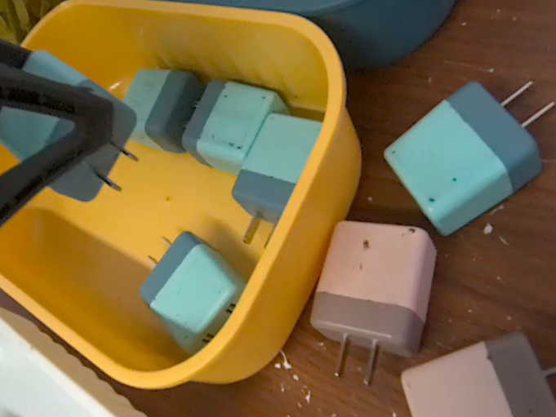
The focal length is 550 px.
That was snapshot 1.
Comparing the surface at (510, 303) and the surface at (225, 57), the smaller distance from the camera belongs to the surface at (510, 303).
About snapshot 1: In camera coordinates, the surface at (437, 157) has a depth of 24.3cm.
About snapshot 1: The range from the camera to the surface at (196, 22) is 27.4cm.
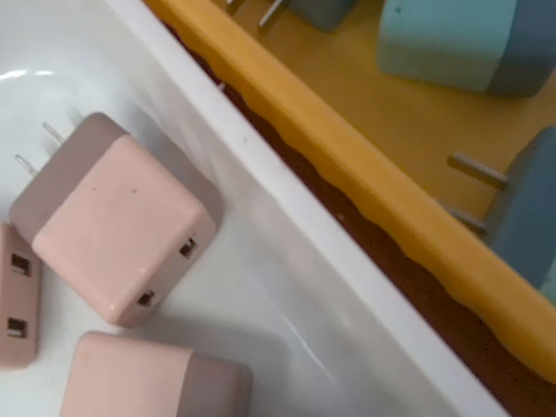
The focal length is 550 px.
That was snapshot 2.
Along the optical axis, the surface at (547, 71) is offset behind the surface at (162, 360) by 2.9cm.
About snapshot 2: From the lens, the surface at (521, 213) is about 14.7cm away.
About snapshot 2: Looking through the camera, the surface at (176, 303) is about 16.7cm away.
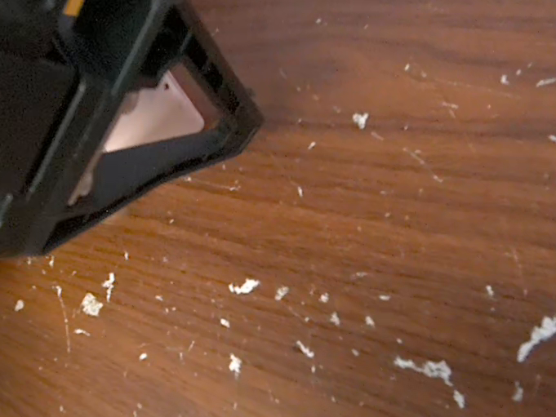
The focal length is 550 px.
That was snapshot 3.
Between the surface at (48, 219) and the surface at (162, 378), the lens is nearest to the surface at (48, 219).
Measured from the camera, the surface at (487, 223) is 17.2cm away.
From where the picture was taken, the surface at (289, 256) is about 18.9cm away.
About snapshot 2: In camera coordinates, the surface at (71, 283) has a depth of 14.4cm.
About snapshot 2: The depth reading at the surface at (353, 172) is 11.1cm.
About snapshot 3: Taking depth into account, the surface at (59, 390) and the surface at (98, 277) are 4.4cm apart.
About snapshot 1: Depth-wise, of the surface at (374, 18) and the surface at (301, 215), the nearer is the surface at (301, 215).
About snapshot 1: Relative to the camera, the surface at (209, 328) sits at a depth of 26.1cm.
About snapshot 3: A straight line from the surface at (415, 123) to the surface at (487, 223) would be 4.0cm long.
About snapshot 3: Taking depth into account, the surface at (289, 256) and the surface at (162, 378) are 6.0cm apart.
